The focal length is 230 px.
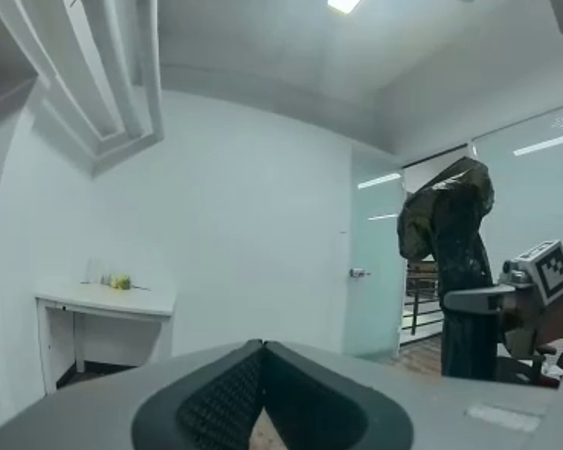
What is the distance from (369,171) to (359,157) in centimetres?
21.9

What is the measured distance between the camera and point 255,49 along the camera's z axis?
7.281 ft

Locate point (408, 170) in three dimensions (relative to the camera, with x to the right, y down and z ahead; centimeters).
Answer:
(175.6, -76.1, 298.1)

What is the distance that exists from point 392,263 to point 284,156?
1.85m

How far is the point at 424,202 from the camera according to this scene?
1.233 feet

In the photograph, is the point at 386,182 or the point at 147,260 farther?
the point at 386,182

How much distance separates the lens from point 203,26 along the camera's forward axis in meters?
1.87

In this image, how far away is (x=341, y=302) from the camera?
2.38 m

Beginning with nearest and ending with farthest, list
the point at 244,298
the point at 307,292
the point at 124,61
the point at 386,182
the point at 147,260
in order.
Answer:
the point at 124,61 < the point at 147,260 < the point at 244,298 < the point at 307,292 < the point at 386,182

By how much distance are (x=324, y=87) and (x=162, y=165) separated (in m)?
2.30

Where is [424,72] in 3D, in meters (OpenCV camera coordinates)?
(1.793, -1.868, 2.336)

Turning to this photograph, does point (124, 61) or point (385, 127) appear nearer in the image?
point (124, 61)

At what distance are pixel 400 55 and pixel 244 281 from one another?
119.20 inches

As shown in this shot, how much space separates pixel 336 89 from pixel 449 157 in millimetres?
1674

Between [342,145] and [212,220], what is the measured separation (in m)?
1.74

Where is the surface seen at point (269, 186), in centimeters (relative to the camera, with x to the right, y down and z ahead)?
(-11.4, -36.8, 218.5)

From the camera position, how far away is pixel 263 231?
2.11 metres

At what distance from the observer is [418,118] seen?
2579 mm

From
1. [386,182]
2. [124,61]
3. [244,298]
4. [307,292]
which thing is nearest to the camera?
[124,61]

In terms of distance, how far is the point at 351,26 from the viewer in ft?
6.29

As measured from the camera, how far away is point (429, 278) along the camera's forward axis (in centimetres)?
371.5

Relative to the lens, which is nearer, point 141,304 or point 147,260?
point 141,304

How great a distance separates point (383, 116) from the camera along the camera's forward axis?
10.087 feet
